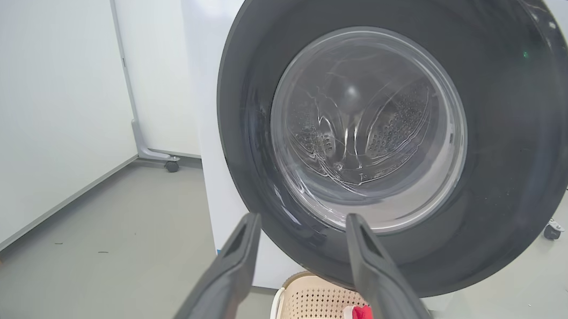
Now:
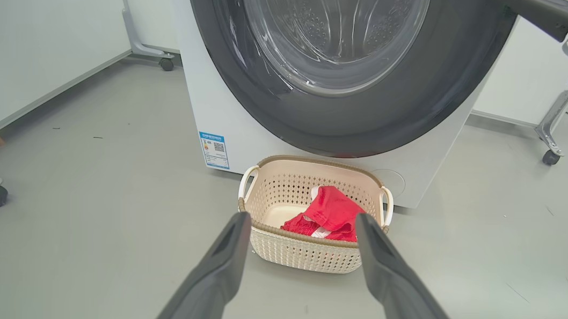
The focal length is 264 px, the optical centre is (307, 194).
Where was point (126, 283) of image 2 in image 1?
out of view
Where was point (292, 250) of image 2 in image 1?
out of view
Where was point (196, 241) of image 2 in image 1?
out of view
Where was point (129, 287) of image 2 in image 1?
out of view
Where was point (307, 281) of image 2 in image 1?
out of view
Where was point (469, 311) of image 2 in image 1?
out of view
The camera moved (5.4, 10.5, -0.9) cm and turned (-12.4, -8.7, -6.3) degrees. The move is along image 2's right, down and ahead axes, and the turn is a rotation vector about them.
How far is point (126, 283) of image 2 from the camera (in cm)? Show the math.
Match in image 1: out of view, so can't triangulate
Estimated depth ≈ 43.5 cm
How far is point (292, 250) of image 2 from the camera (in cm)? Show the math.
Match in image 1: out of view, so can't triangulate
Estimated depth ≈ 47.8 cm
